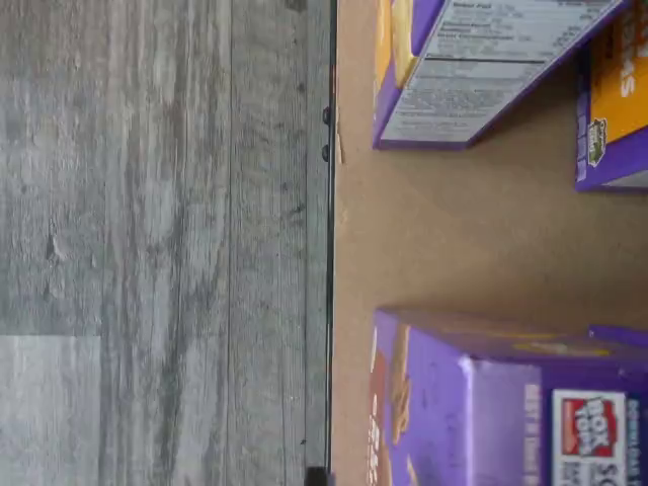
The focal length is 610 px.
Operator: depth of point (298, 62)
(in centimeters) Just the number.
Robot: 38.2
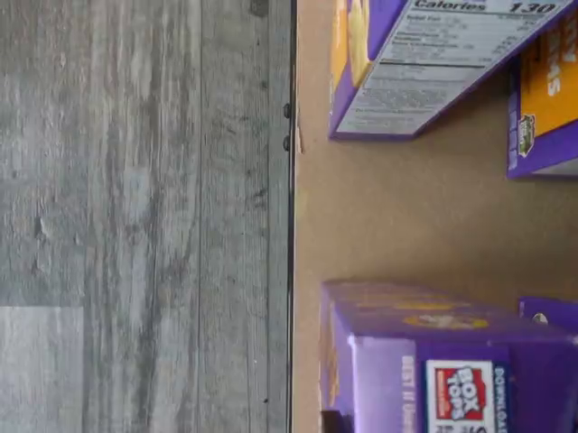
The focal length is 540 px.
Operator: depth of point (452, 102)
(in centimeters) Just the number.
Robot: 23.2
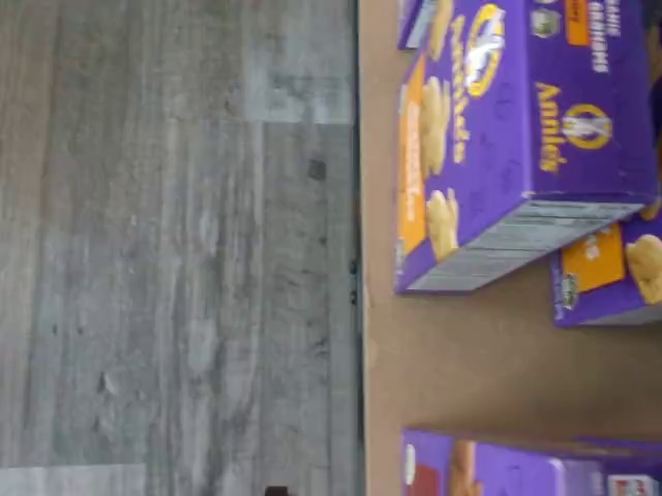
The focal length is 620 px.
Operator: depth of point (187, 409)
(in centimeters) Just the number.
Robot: 42.8
